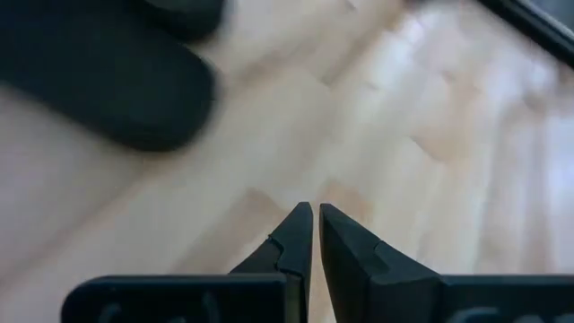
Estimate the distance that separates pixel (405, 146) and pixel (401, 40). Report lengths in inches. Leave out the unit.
7.6

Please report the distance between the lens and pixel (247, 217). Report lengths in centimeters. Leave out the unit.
19.6

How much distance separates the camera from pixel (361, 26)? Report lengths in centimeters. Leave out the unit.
38.4

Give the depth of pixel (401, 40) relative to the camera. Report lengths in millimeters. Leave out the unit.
411

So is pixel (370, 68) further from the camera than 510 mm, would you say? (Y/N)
N.

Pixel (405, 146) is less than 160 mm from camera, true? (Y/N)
N.

